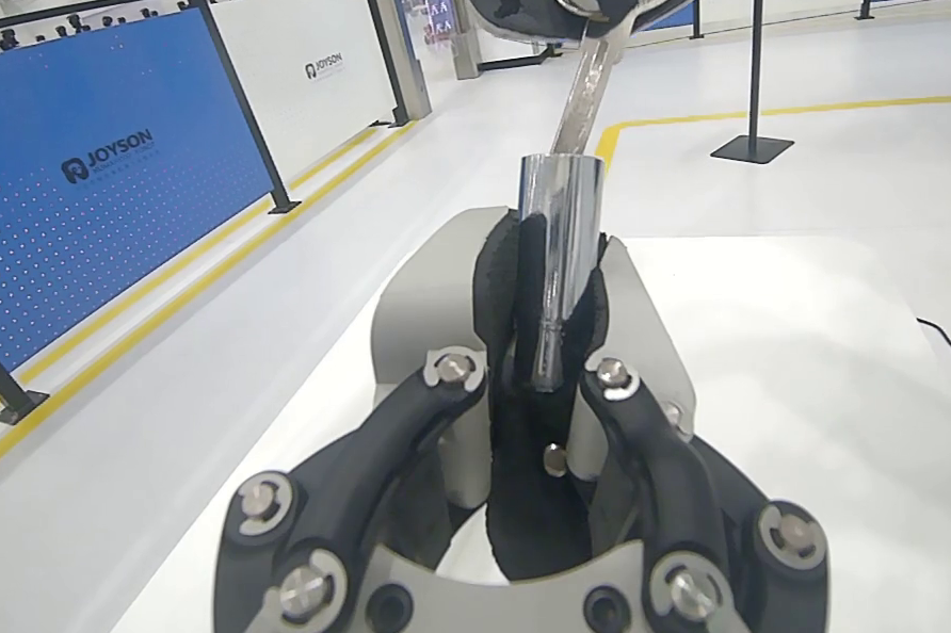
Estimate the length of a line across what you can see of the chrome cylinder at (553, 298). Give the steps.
Physical size ≈ 4.8 cm
Endpoints: (548, 392), (563, 154)
Size in the image = √((563 - 548)² + (392 - 154)²) = 238 px
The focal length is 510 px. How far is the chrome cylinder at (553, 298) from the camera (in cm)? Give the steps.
Distance from the camera = focal length × physical size / size in the image = 510 × 4.8 / 238 = 10.3 cm
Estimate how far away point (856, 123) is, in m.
2.426
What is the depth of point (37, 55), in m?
1.700
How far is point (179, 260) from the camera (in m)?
2.434
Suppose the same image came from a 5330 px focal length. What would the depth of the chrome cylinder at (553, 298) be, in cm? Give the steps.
Distance from the camera = focal length × physical size / size in the image = 5330 × 4.8 / 238 = 107.5 cm
